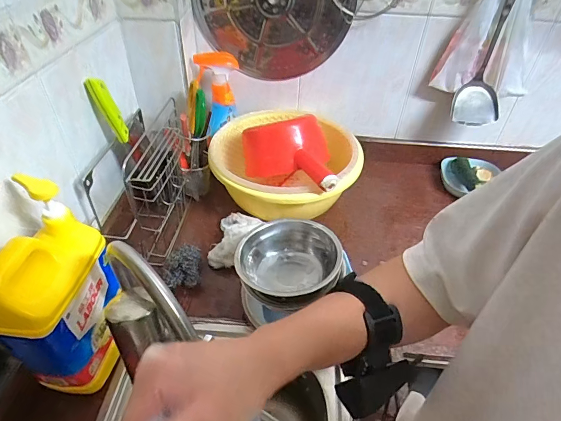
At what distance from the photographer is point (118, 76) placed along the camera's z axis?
713 mm

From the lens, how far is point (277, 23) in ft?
2.541

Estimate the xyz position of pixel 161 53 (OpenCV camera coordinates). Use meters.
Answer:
(-0.234, -0.309, 0.730)

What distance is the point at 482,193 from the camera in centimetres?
32.4

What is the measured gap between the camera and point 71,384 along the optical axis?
49.5 centimetres

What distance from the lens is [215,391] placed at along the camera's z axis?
0.214m

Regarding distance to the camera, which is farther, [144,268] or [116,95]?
[116,95]

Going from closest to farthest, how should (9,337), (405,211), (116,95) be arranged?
(9,337), (116,95), (405,211)

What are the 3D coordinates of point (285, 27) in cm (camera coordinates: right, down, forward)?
(1.0, -38.6, 78.2)

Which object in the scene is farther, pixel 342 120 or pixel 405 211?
pixel 342 120

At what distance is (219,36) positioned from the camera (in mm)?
810

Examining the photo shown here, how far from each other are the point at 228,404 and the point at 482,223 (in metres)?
0.238

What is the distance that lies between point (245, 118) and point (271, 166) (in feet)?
0.626

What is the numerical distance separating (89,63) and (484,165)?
0.880 m

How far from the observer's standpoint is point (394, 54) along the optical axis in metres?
0.830

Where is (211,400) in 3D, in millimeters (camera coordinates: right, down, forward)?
(-39, 108, 211)

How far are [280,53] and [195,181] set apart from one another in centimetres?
34.5

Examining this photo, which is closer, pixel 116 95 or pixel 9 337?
pixel 9 337

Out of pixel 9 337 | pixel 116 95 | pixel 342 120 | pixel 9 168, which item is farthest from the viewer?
pixel 342 120

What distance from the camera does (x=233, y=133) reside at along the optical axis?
0.858 meters

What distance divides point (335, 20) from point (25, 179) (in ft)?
2.027

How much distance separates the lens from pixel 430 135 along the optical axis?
2.975ft

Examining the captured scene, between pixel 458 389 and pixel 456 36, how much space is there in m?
0.694
